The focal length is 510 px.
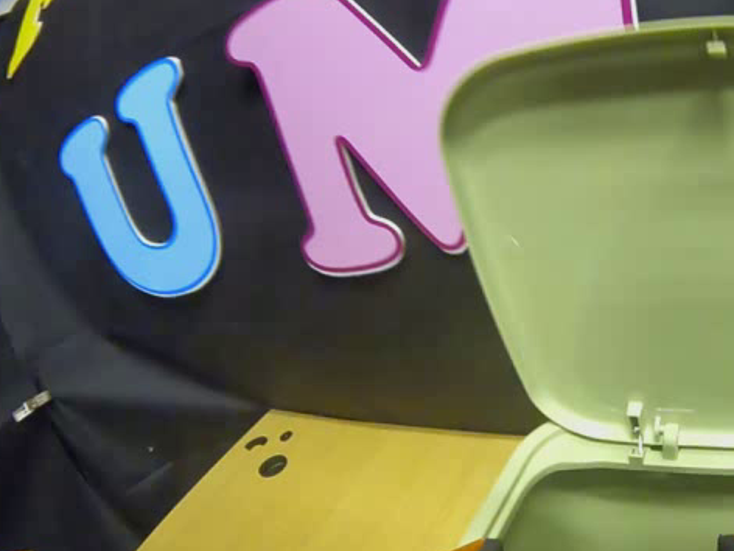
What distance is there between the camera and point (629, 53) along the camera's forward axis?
11.8 centimetres

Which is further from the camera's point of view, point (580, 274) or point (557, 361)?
point (557, 361)

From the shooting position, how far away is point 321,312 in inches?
21.69

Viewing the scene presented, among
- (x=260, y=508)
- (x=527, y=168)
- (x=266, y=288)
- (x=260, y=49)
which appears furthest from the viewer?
(x=260, y=508)

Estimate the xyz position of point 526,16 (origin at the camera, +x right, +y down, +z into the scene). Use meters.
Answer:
(0.077, -0.189, 0.268)

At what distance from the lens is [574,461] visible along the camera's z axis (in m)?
0.21

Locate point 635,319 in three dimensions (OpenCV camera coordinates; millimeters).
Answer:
(101, 18, 168)

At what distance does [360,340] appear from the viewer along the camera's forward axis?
561mm

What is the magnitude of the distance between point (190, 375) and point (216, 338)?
0.709ft

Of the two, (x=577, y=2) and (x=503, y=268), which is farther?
(x=577, y=2)

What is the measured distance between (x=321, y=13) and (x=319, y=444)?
671 mm

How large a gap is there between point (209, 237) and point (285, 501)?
418mm

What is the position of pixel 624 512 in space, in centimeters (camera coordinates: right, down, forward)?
(14.0, 16.1, 23.3)

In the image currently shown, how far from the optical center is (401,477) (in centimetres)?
61.8

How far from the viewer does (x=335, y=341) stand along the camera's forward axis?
58.7cm

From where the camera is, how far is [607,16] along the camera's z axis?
0.24 meters

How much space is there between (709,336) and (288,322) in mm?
500

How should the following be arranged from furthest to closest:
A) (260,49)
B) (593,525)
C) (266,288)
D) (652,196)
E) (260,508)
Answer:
(260,508)
(266,288)
(260,49)
(593,525)
(652,196)

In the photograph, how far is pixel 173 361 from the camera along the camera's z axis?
2.787 ft

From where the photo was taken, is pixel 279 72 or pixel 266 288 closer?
pixel 279 72

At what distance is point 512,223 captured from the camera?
0.581 feet

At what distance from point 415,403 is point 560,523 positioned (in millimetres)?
399

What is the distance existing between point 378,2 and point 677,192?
286 millimetres
